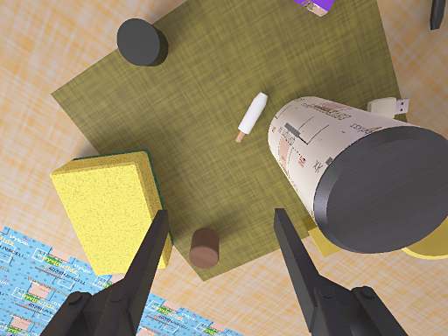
the cap at column 142, row 43 offset from fingertips = Left by 5.3 cm, up by 10.0 cm, forward by 6.1 cm
the plug at column 251, row 116 offset from fingertips = Right by 2.6 cm, up by 4.7 cm, forward by 8.1 cm
the cylinder at column 205, row 248 offset from fingertips = Left by 1.6 cm, down by 7.8 cm, forward by 6.1 cm
end effector to the sponge at column 111, row 207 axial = 5.6 cm
required lateral move for the sponge at column 111, row 207 = Left
